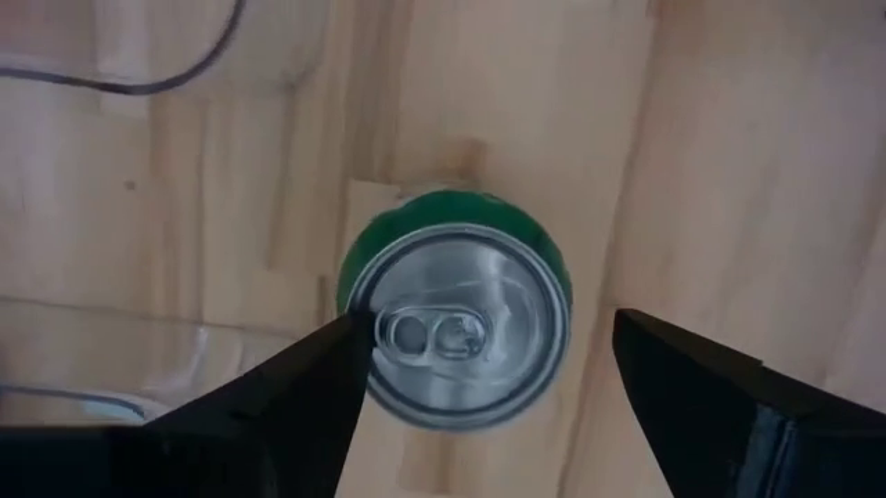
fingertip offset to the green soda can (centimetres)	left 0.8, up 1.5 and forward 0.4
